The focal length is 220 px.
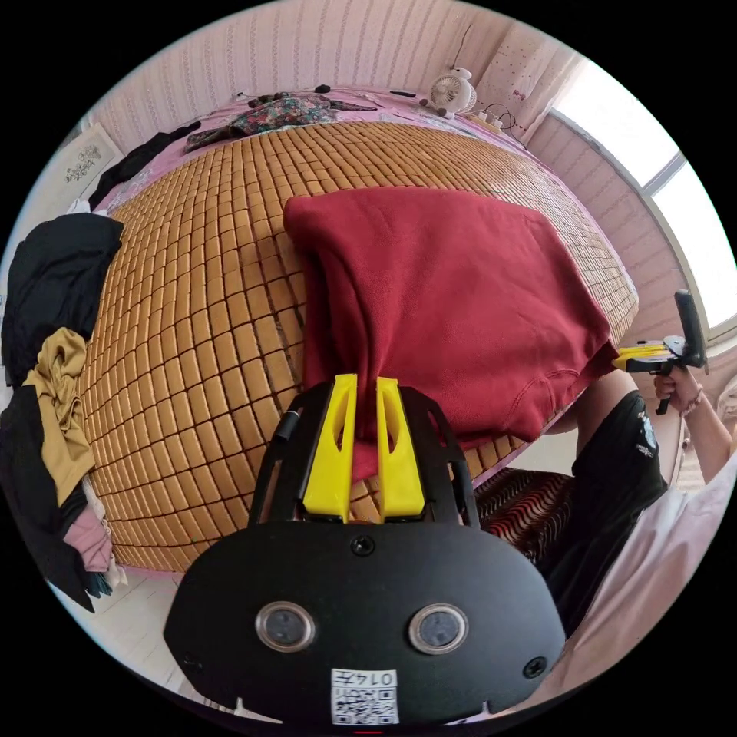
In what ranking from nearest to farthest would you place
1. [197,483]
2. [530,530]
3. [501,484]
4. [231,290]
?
[197,483] → [231,290] → [530,530] → [501,484]

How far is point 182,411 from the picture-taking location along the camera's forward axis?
18.1 centimetres

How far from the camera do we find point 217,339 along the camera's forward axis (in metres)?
0.20

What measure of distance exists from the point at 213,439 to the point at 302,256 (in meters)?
0.23

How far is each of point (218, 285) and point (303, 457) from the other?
0.25m

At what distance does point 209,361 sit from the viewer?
0.20 m

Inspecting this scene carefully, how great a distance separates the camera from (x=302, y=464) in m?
0.07

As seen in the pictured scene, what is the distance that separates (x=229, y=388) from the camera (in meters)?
0.19

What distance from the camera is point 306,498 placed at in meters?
0.06

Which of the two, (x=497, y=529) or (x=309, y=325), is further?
(x=497, y=529)

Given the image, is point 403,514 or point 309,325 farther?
point 309,325

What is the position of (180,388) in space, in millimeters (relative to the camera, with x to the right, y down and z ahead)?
(-213, 14, 185)

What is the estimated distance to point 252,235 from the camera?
236 mm

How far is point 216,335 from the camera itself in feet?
0.66

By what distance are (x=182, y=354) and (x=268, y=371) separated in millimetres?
117

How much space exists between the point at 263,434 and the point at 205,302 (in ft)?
0.57

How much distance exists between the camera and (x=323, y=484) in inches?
2.63

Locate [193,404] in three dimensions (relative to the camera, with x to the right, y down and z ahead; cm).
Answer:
(-19.1, 3.2, 18.5)

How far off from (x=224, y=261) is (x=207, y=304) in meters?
0.07

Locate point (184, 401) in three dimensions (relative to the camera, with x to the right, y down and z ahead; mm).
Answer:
(-204, 29, 184)

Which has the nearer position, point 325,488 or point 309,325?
point 325,488

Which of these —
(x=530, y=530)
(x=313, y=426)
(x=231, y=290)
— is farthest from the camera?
(x=530, y=530)

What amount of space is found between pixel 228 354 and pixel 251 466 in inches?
4.61
